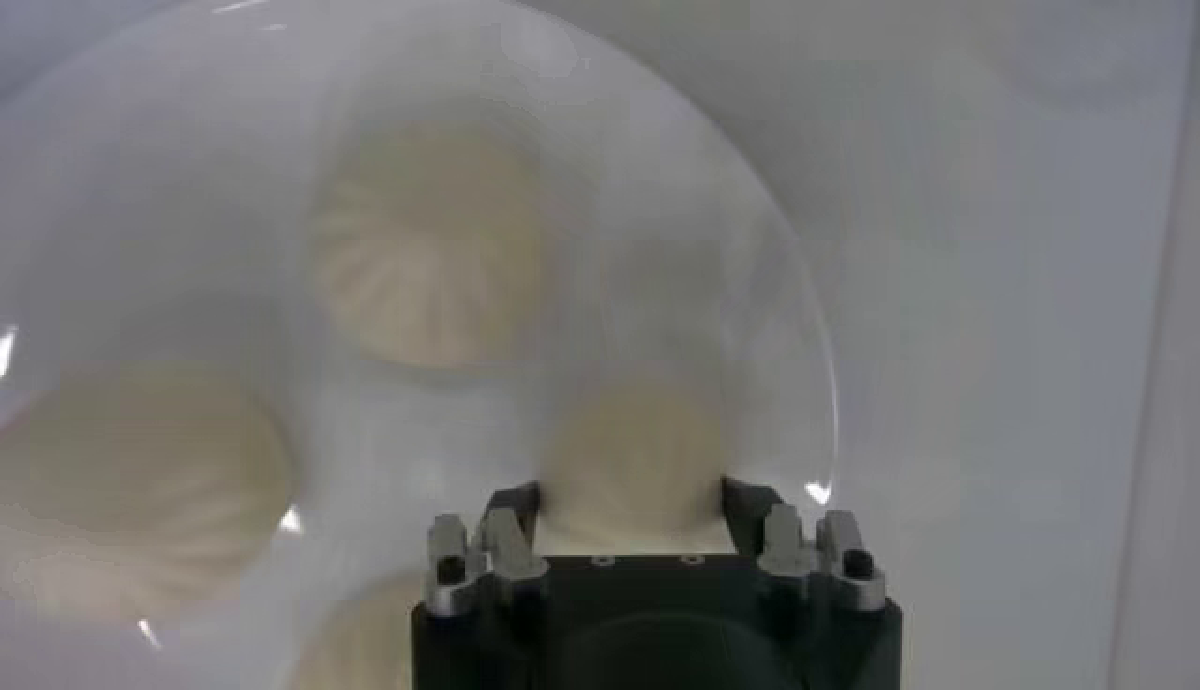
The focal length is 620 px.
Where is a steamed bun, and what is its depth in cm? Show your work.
Location: (143, 458)
Edge pixels: (144, 368), (144, 617)
Apparent size = 617 − 368 = 249 px
Real size ≈ 8.1 cm
Depth = focal length × real size / apparent size = 620 × 8.1 / 249 = 20.2 cm
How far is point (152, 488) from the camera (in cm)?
19.4
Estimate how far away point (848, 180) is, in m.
0.263
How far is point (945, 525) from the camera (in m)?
0.288
